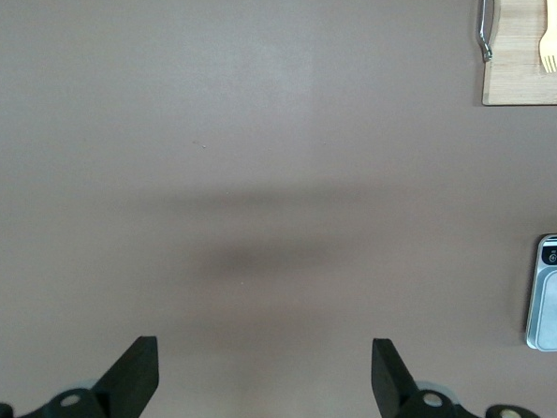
Relative to the camera, the spot at (268, 247) sits at a depth of fifty-six centimetres.
Measured from the camera, the spot at (149, 153) is fifty-two centimetres away.
The distance from the camera to the spot at (379, 10) is forty-nine centimetres.
The distance from the spot at (386, 133) to the spot at (271, 113) is seventeen centimetres.
Of the spot at (465, 56) and the spot at (508, 289), the lower depth value goes to the spot at (465, 56).
The vector from the spot at (379, 10) to the spot at (508, 289) has a length of forty-nine centimetres.
Seen from the camera, the spot at (271, 113) lies at a depth of fifty-two centimetres.
